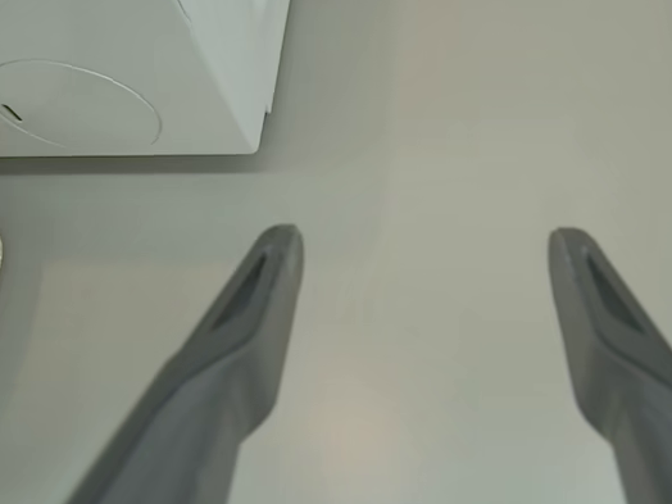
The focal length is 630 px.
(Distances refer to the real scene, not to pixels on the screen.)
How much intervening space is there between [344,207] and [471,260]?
10.3cm

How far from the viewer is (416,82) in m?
0.52

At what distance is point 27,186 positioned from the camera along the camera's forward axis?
0.52m

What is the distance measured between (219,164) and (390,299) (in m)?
0.18

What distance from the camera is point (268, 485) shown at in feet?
1.32

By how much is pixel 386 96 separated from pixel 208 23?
7.28 inches

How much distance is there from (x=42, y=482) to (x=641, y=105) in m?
0.50

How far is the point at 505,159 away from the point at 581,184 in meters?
0.06

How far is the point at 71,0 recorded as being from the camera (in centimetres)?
33.4

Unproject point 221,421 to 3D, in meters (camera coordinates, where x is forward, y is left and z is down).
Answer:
(0.076, 0.013, 0.019)

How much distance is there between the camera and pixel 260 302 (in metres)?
0.09

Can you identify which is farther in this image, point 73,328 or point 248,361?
point 73,328

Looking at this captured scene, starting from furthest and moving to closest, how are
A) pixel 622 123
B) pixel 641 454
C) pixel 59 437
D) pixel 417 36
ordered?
1. pixel 417 36
2. pixel 622 123
3. pixel 59 437
4. pixel 641 454

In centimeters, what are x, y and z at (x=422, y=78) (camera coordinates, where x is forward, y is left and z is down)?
(51.6, -7.3, -14.6)

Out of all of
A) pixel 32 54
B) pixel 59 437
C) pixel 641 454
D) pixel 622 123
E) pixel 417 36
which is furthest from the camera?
pixel 417 36

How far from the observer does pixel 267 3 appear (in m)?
0.48

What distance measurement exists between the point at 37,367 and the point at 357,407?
0.22 metres

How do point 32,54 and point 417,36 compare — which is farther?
point 417,36

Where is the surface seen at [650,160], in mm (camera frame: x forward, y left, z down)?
(457, -241, -69)

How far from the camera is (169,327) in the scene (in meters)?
0.45

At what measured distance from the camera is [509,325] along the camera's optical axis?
1.378ft

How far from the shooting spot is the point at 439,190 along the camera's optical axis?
1.545 feet
